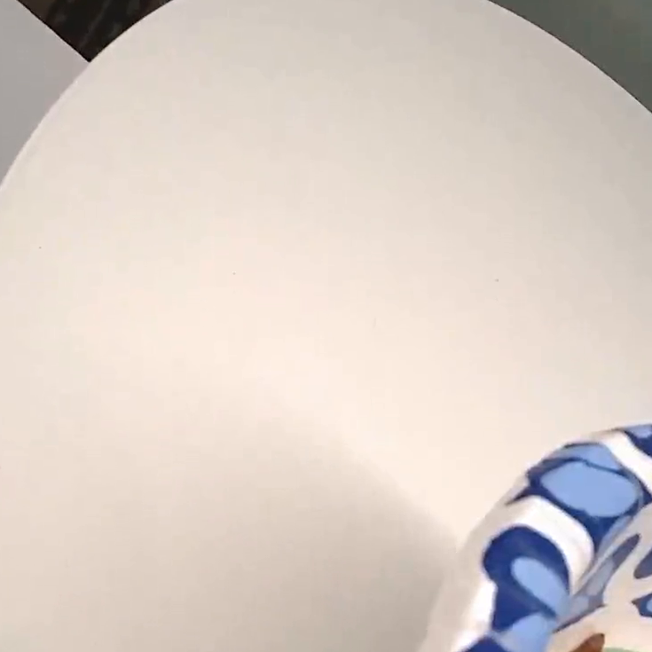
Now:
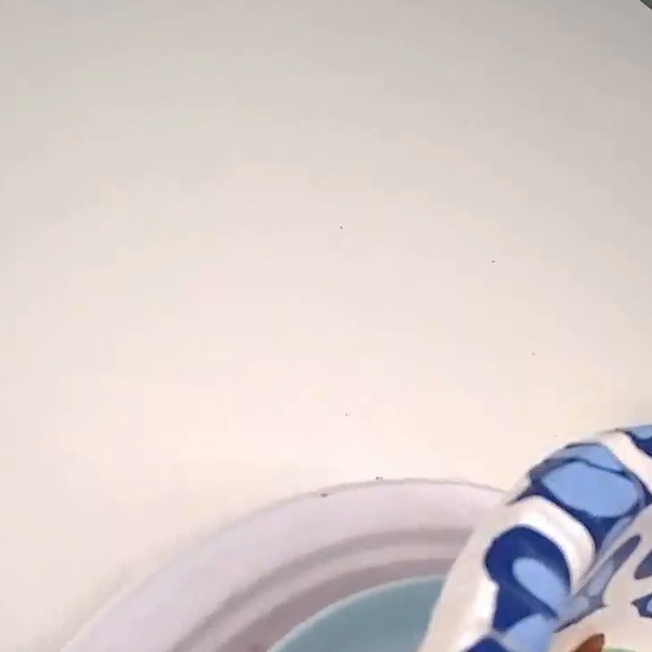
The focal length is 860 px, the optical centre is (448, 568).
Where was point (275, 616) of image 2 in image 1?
out of view
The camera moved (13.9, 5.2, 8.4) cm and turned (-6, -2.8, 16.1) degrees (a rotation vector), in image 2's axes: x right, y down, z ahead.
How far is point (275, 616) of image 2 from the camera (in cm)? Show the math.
In image 1: out of view, so can't triangulate
Depth ~ 18.9 cm
